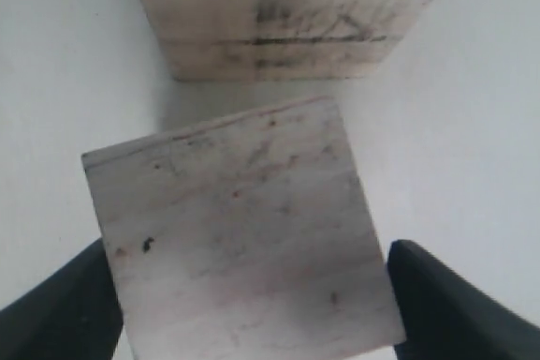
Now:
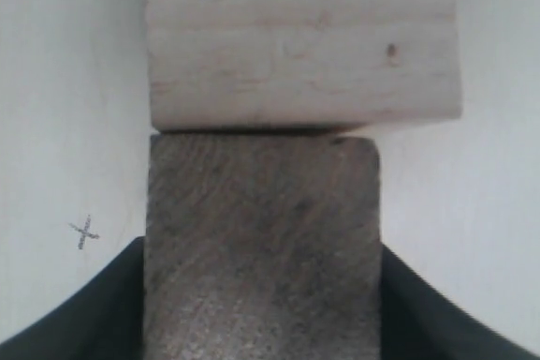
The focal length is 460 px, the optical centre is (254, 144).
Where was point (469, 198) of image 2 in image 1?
[472, 233]
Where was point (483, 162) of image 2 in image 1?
[479, 202]
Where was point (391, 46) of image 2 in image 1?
moved
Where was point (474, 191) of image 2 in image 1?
[475, 227]
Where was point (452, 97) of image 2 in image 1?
moved
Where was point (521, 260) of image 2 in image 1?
[526, 280]
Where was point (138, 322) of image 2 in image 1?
on the gripper
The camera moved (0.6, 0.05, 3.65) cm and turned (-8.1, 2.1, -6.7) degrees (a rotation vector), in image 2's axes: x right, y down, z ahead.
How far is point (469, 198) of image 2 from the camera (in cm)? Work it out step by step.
In image 1: (472, 233)
Lens distortion: small
Without the rotation = (472, 233) rotated by (8.1, -2.1, 6.7) degrees = (440, 189)
Parallax in x = 440 − 469 = -29 px
Pixels from centre = 440 − 254 = 186 px
Depth = (focal length × move right − pixels from centre × move ahead) / parallax = (460 × 0.6 − 186 × 3.65) / (-29) = (276 − 678.9) / (-29) = -402.9 / (-29) = 13.9 cm
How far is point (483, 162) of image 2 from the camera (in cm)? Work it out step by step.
In image 1: (479, 202)
Lens distortion: small
Without the rotation = (479, 202) rotated by (8.1, -2.1, 6.7) degrees = (452, 160)
Parallax in x = 452 − 483 = -31 px
Pixels from centre = 452 − 254 = 198 px
Depth = (focal length × move right − pixels from centre × move ahead) / parallax = (460 × 0.6 − 198 × 3.65) / (-31) = (276 − 722.7) / (-31) = -446.7 / (-31) = 14.4 cm
